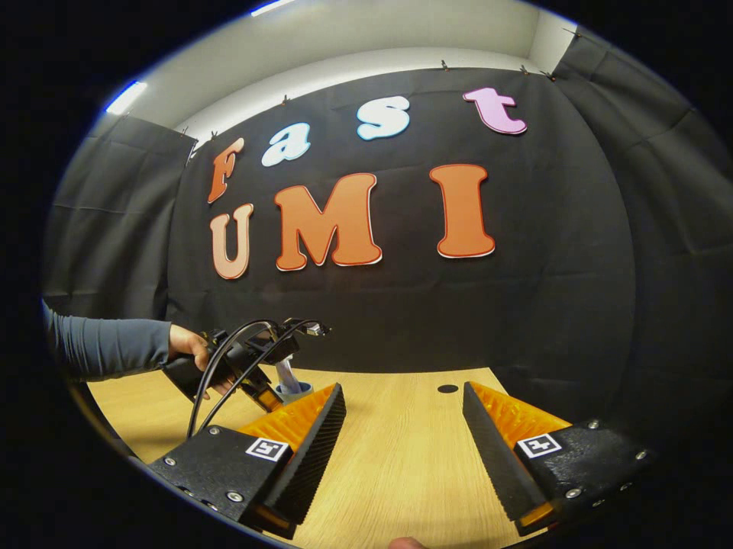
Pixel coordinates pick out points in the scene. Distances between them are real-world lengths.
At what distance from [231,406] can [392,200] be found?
78.3cm

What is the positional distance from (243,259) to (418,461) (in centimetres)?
88.8

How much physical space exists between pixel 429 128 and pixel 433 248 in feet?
1.43

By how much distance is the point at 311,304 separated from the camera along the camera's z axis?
0.75m

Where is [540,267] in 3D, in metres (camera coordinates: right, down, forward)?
(0.449, -0.025, 0.524)

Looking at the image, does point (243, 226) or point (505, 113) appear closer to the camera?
point (505, 113)

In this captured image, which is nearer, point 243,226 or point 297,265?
point 297,265

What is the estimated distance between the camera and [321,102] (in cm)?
76.2

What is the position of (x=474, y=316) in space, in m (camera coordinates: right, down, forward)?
(0.285, 0.128, 0.599)

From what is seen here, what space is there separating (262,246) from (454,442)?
846mm

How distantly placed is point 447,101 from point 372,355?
975 millimetres

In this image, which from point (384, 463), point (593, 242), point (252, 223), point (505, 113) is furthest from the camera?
point (252, 223)

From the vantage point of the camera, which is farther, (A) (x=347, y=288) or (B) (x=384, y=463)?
(A) (x=347, y=288)

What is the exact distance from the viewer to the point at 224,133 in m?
0.98

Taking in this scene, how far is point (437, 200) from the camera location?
1.998 ft

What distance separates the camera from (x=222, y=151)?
0.96m

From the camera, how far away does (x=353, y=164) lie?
0.69m

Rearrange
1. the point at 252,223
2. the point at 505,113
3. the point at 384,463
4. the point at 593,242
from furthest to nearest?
the point at 252,223, the point at 505,113, the point at 593,242, the point at 384,463

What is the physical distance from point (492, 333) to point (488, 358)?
9.0 centimetres

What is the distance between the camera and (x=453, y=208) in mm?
594

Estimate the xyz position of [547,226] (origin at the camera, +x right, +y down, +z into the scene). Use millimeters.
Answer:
(472, -153, 508)

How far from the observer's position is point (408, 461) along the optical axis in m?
0.27

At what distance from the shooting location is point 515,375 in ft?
1.85
